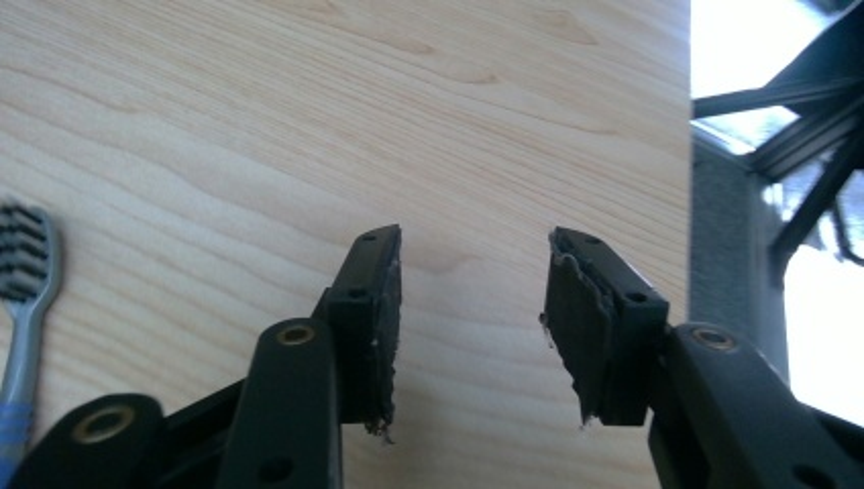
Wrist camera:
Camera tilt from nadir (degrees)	30
